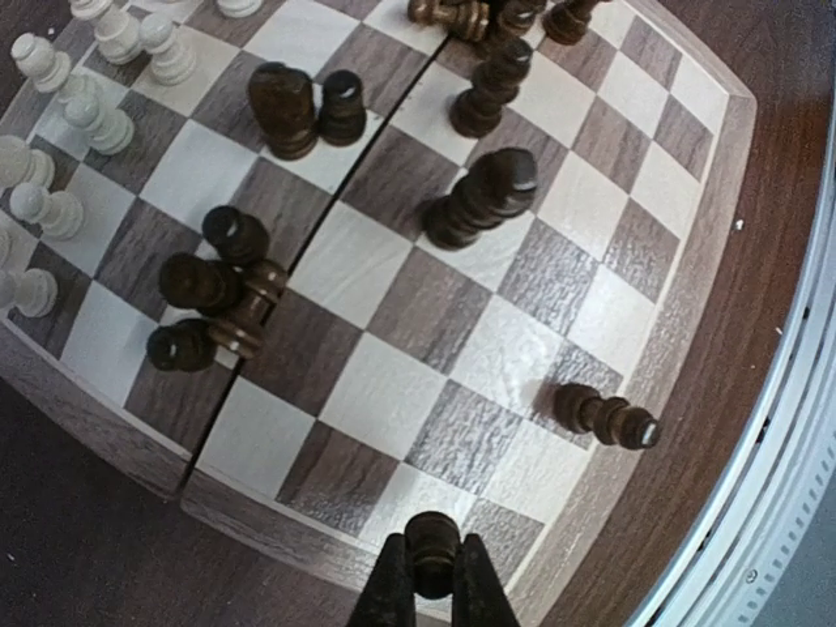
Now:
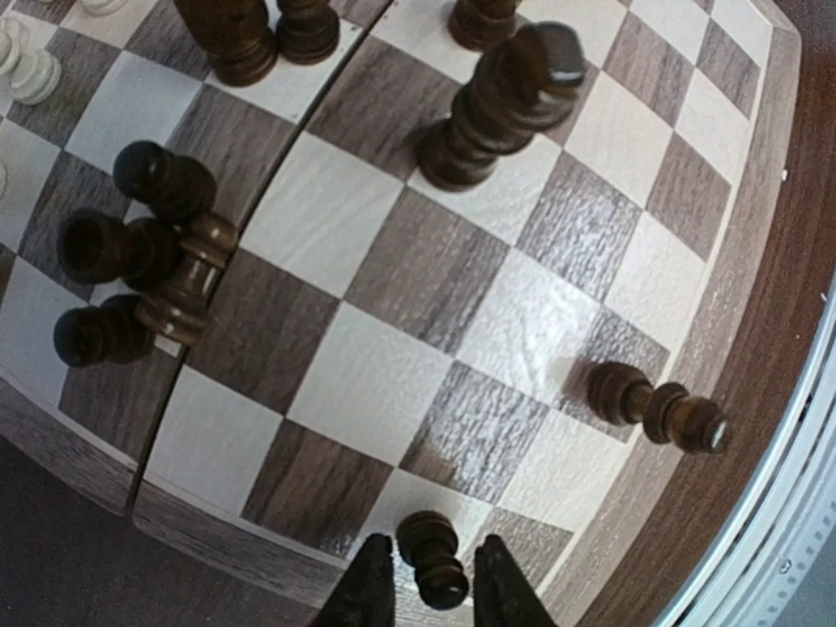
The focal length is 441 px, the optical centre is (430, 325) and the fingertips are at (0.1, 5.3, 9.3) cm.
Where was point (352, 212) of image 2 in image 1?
[373, 264]
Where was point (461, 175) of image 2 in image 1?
[456, 240]
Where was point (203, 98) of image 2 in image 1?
[259, 168]
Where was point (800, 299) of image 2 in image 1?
[754, 334]
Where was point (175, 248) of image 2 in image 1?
[240, 285]
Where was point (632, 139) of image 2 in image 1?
[594, 206]
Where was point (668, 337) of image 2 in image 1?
[621, 364]
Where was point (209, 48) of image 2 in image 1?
[271, 133]
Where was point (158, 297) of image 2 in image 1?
[228, 321]
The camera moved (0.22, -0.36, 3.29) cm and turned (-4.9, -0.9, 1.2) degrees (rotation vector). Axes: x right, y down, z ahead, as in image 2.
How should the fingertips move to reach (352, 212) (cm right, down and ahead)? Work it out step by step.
Match in image 1: (373, 264)
Lens distortion: small
Corrected for the turn = (373, 264) rotated by (4.9, 0.9, -1.2) degrees = (378, 226)
Parallax in x = 378 - 352 = 26 px
Pixels from centre = 378 - 430 = -52 px
Depth = (focal length * move right - pixels from centre * move ahead) / parallax = (441 * 0.22 - (-52) * 3.29) / 26 = (97.02 - (-171.08)) / 26 = 268.1 / 26 = 10.3 cm
Right of the camera = (x - centre x) * depth / focal length = (352 - 430) * 10.3 / 441 = -1.8 cm
Down from the camera = (y - centre y) * depth / focal length = (212 - 325) * 10.3 / 441 = -2.6 cm
Offset = (right, down, depth) - fingertips = (-1.8, -2.6, 10.3) - (0.1, 5.3, 9.3) = (-1.9, -7.9, 1.0) cm
Between the fingers? no
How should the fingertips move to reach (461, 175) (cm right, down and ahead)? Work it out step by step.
Match in image 1: (456, 240)
Lens distortion: too large to triangulate
Estimated depth ~ 9.2 cm
Right of the camera ~ 0.7 cm
Down from the camera ~ -3.3 cm
Offset = (right, down, depth) - fingertips = (0.7, -3.3, 9.2) - (0.1, 5.3, 9.3) = (0.6, -8.6, -0.1) cm
Between the fingers? no
